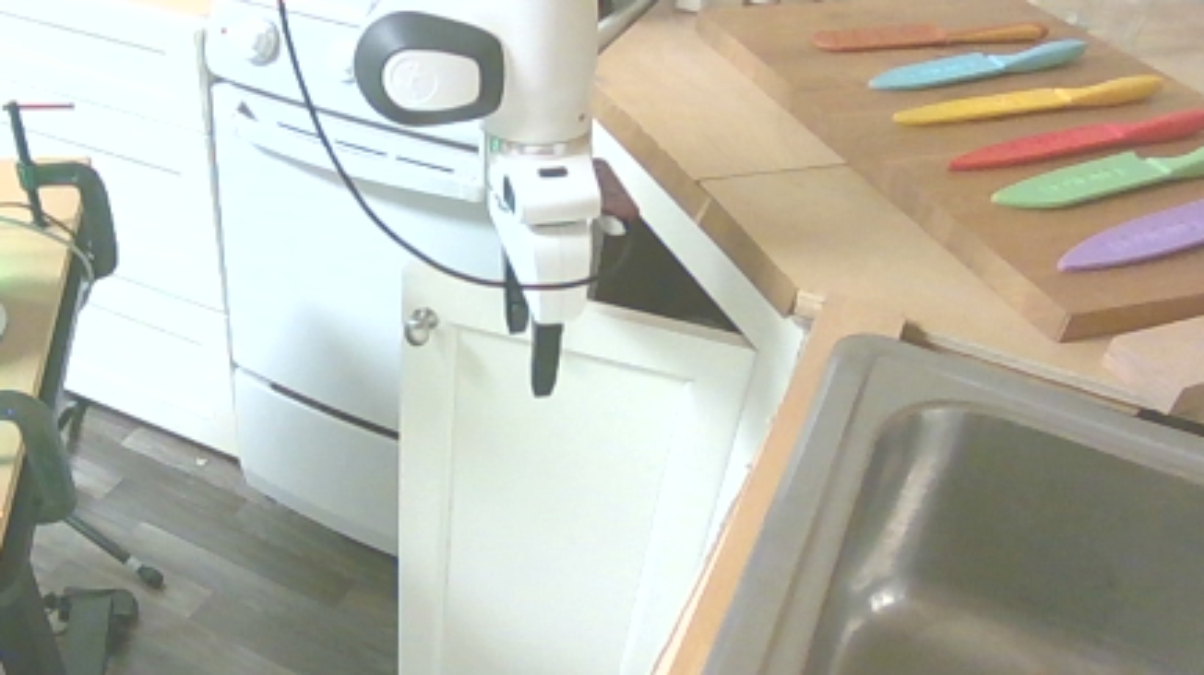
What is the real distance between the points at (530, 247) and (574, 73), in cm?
12.7
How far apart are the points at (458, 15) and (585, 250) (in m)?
0.189
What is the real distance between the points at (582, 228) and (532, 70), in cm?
11.8
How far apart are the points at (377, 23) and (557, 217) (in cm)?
18.6
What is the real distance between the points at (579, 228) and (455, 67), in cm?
14.6
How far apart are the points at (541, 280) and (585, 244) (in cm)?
4.1
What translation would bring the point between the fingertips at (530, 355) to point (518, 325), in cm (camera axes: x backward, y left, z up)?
-2.9, 0.8, 2.8
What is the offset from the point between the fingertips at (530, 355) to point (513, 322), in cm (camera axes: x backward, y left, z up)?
-2.6, 1.3, 3.0
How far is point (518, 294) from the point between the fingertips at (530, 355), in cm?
5.6
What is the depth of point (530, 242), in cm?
79.4
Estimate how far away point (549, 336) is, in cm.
88.0
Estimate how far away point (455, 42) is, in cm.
75.2
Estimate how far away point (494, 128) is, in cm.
81.3
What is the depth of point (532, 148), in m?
0.805
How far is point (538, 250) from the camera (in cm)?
79.4
